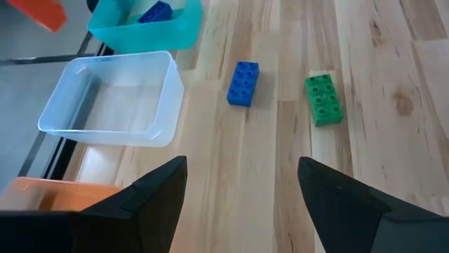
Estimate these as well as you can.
If I tell the robot to shift its gripper rightward in the camera frame, will that help it reach the green block at <323, 99>?
A: no
B: yes
B: yes

If a person has spotted the green block at <323, 99>, is looking rightward in the picture the right advice for finding the blue block at <240, 91>?
A: no
B: yes
A: no

